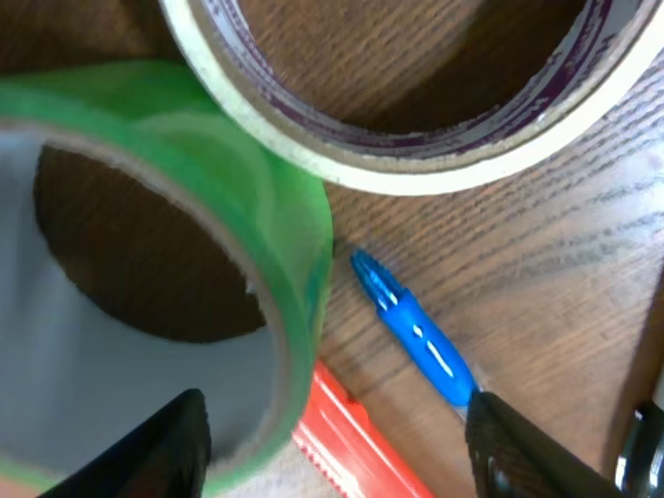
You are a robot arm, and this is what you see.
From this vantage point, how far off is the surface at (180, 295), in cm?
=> 13.4 cm
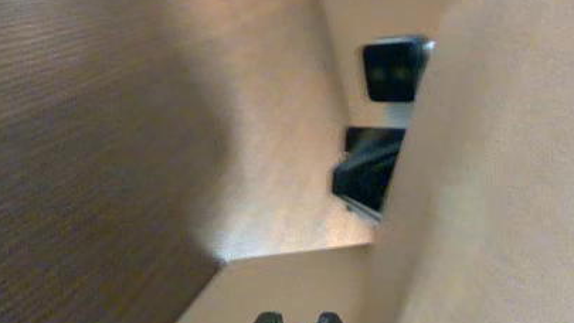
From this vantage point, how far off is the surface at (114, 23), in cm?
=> 22.8 cm
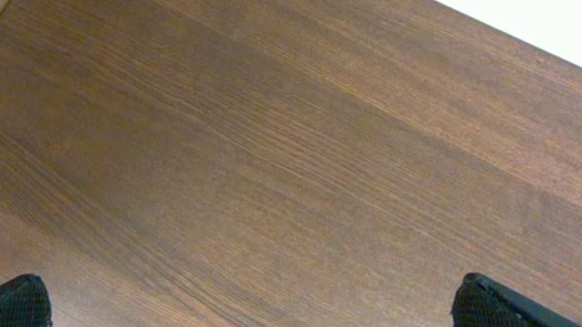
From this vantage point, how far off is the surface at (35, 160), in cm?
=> 42.1 cm
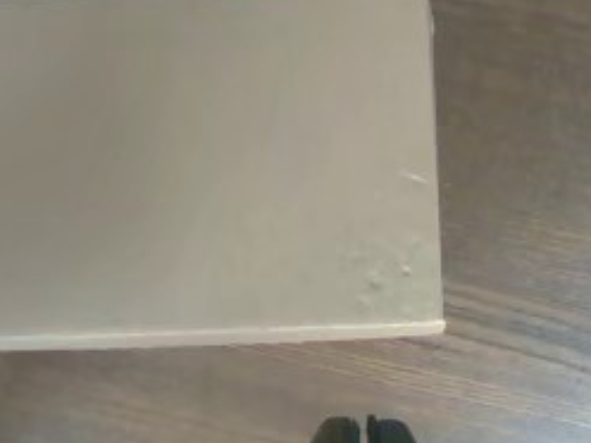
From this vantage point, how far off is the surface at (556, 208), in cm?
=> 38.9 cm
